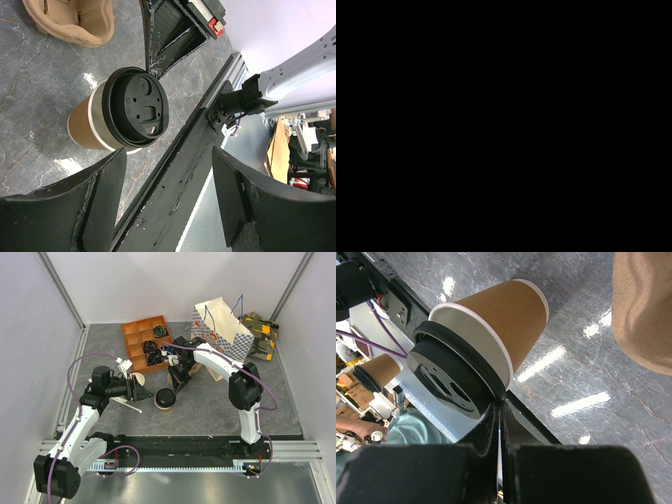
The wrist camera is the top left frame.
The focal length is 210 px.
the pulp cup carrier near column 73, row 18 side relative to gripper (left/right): left
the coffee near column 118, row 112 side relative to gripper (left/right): left
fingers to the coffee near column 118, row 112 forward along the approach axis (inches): 2
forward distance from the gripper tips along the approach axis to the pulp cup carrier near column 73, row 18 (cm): 22
